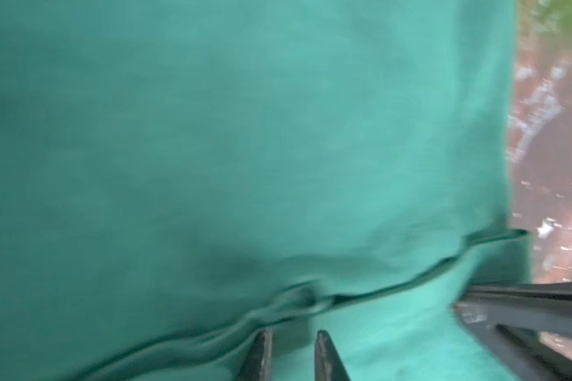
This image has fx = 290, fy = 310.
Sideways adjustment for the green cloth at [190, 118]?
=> 3 centimeters left.
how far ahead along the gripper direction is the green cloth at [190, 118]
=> 2 centimeters.
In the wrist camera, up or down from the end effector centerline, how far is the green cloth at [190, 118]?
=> 7 centimeters up.
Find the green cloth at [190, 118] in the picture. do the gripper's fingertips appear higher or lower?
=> Lower.
